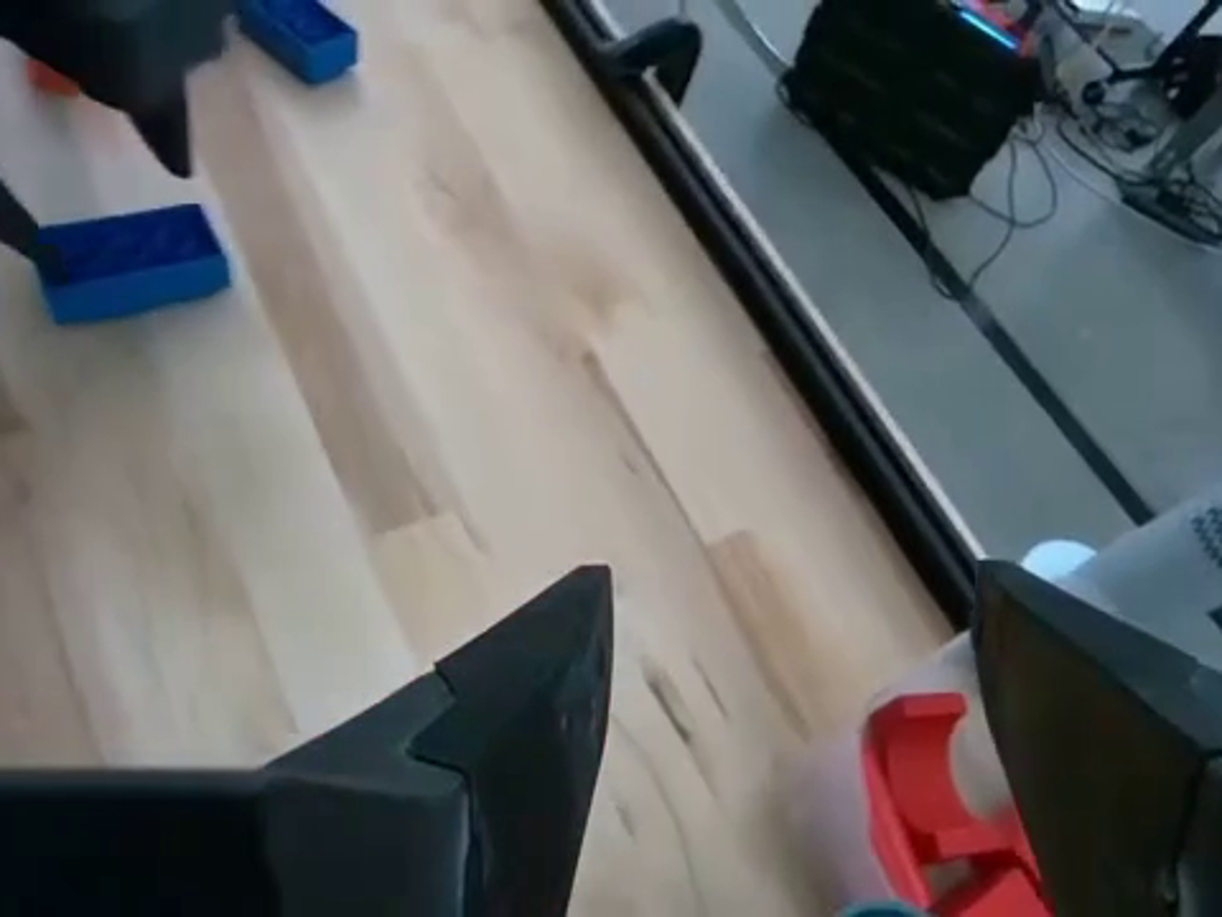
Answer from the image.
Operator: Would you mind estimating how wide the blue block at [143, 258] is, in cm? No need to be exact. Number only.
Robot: 4
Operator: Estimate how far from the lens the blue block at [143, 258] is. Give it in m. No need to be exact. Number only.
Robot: 0.33
